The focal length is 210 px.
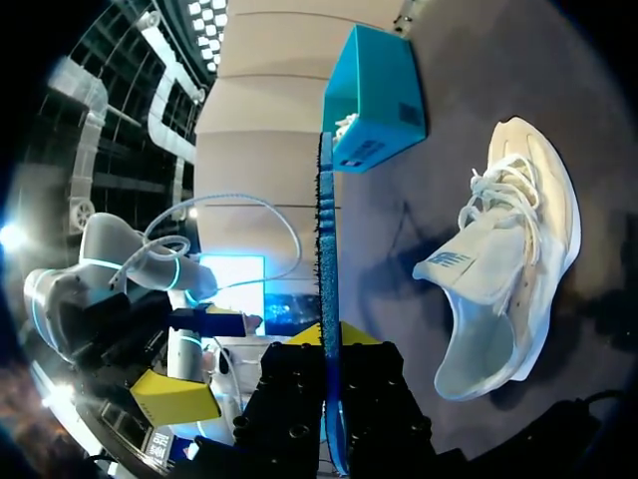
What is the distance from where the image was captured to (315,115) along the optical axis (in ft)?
5.320

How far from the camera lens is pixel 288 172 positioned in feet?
5.672

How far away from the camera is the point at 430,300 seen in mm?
341

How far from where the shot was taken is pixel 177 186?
4.922 m

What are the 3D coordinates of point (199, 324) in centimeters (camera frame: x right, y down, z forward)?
(-11.4, 6.8, 14.4)

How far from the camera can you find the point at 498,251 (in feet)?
0.325

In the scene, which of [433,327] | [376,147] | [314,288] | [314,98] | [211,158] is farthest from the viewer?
[314,288]

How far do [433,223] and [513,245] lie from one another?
24.7 cm

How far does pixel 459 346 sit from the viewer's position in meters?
0.169

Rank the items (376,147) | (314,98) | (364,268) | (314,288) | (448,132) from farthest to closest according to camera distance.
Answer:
1. (314,288)
2. (314,98)
3. (364,268)
4. (376,147)
5. (448,132)

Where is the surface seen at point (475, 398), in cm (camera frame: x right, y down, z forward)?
(20.9, 22.5, 19.3)

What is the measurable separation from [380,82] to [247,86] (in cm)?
197.6

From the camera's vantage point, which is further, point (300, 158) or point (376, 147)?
point (300, 158)

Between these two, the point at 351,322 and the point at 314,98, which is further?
the point at 314,98

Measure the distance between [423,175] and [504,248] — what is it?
0.299 m

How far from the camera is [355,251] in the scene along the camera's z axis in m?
0.733

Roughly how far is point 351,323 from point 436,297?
49.9cm

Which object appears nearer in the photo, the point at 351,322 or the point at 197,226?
the point at 351,322

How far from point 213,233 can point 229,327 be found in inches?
77.97

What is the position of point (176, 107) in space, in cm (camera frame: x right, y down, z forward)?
(-443.9, -393.3, 372.5)

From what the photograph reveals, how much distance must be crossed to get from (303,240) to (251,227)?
1.681 ft

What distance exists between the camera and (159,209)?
435.1cm

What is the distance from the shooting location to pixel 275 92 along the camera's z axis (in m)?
1.557
